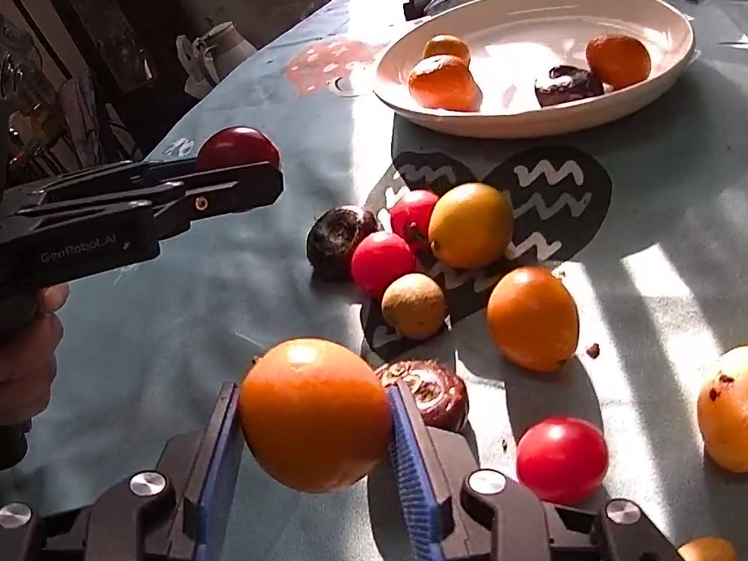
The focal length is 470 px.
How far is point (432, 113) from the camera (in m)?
0.255
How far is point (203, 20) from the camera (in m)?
1.529
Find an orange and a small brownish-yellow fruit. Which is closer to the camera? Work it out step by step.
Orange: at (310, 404), depth ≈ 10.4 cm
Small brownish-yellow fruit: at (415, 305), depth ≈ 19.0 cm
Compare the depths: 10.4 < 19.0
Closer: orange
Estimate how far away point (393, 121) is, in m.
0.336
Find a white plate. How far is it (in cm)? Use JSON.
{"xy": [520, 32], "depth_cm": 35.1}
